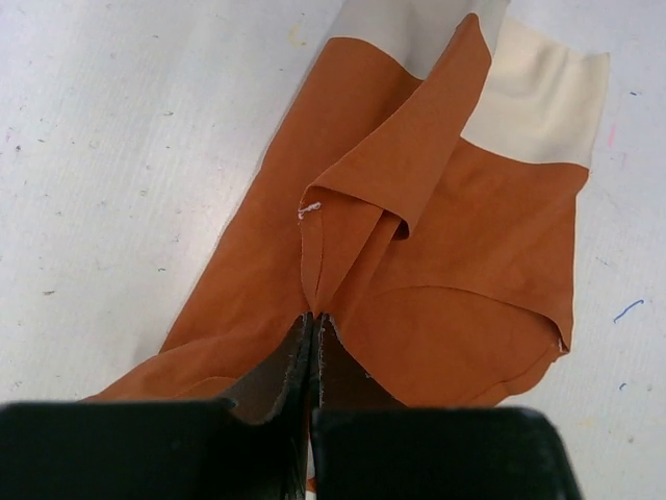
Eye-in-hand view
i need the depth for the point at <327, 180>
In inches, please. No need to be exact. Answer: 6 in
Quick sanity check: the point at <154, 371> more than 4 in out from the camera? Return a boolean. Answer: true
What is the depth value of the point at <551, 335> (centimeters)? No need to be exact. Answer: 23 cm
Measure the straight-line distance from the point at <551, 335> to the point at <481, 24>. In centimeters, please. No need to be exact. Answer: 18 cm
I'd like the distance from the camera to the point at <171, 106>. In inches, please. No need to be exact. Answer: 8 in
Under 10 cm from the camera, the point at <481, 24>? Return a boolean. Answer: false
